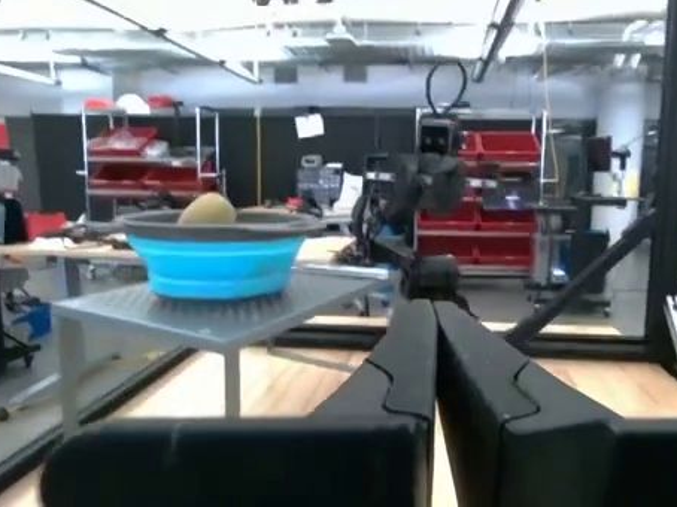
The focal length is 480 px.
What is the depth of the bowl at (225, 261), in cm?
45.9
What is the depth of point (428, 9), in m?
4.409
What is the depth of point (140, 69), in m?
5.013
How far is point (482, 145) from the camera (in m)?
4.403
